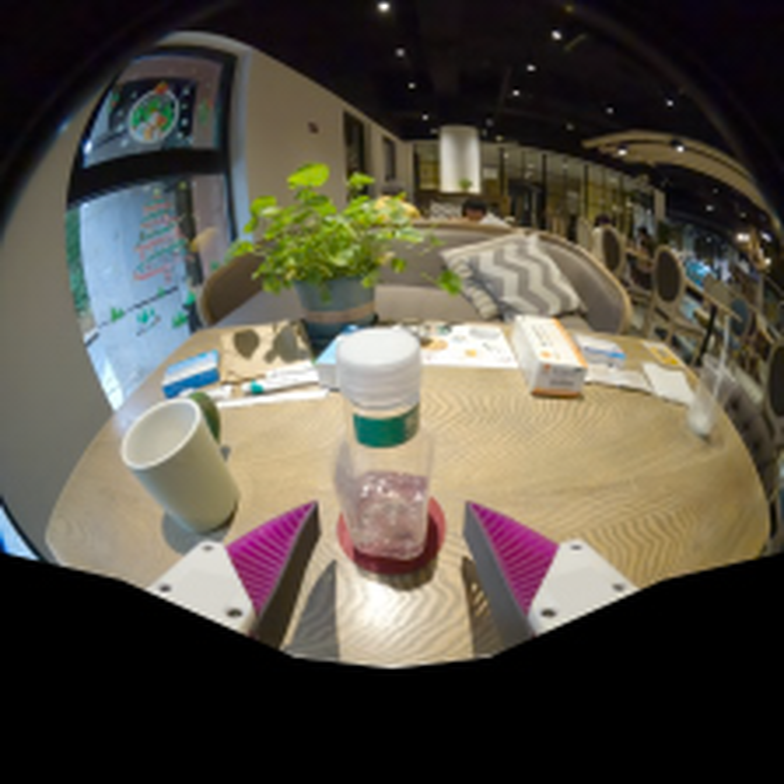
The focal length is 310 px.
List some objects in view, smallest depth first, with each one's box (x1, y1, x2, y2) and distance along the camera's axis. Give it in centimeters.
clear plastic bottle: [336, 329, 434, 560], 14.7 cm
white mug: [122, 399, 238, 532], 19.1 cm
red round coaster: [336, 497, 444, 574], 23.5 cm
white orange box: [511, 315, 588, 396], 35.7 cm
blue tissue pack: [315, 326, 364, 388], 37.6 cm
potted green plant: [228, 164, 438, 343], 39.0 cm
white paper sheet: [584, 364, 654, 392], 39.8 cm
blue tissue pack: [161, 350, 220, 399], 40.6 cm
brown paper bag: [220, 322, 312, 385], 43.8 cm
white paper sheet: [420, 326, 518, 368], 48.7 cm
gray chevron pillow: [441, 234, 588, 318], 109.0 cm
beige sofa: [200, 220, 630, 332], 120.6 cm
white pendant lamp: [438, 126, 483, 192], 354.4 cm

